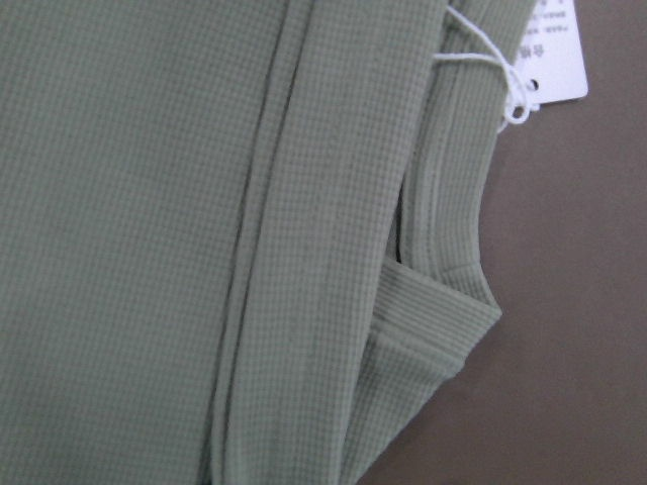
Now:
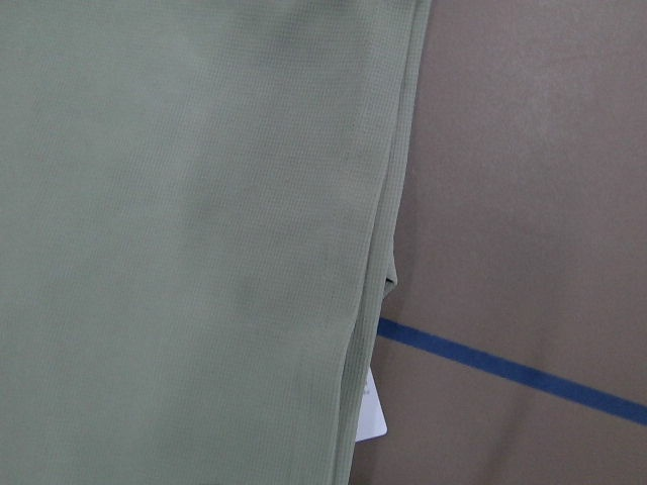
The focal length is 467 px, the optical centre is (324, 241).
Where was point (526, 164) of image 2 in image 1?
out of view
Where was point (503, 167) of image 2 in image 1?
out of view
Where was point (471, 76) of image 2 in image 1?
out of view
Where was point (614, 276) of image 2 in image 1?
out of view
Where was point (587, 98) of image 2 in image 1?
out of view
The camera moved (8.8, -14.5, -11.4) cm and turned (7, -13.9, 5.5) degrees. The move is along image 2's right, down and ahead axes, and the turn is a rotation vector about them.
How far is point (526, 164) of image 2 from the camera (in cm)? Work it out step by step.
Same point in image 1: out of view, so can't triangulate
Estimated depth ~ 25.8 cm
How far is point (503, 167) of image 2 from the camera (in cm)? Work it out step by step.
Same point in image 1: out of view, so can't triangulate
Estimated depth ~ 25.9 cm
